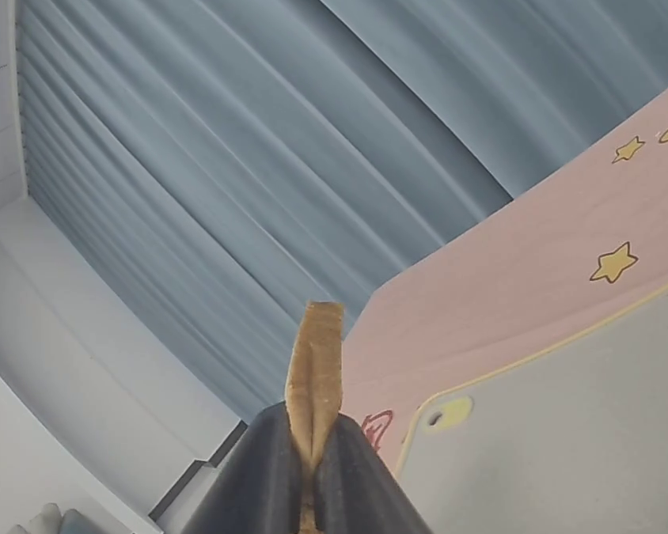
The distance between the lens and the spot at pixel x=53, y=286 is 308 cm.
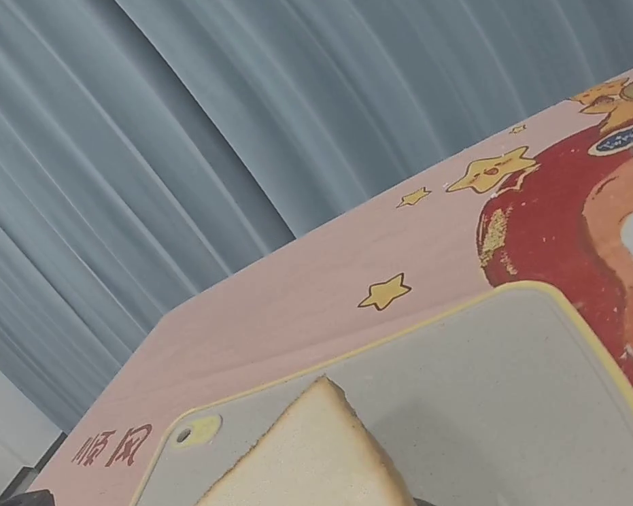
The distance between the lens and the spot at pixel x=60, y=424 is 232 cm.
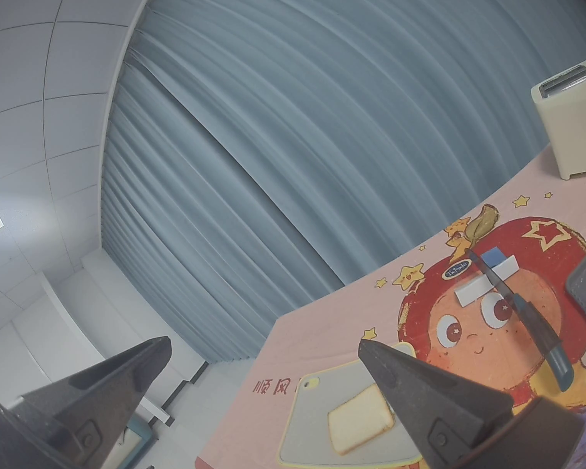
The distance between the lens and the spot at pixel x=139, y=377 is 5 cm.
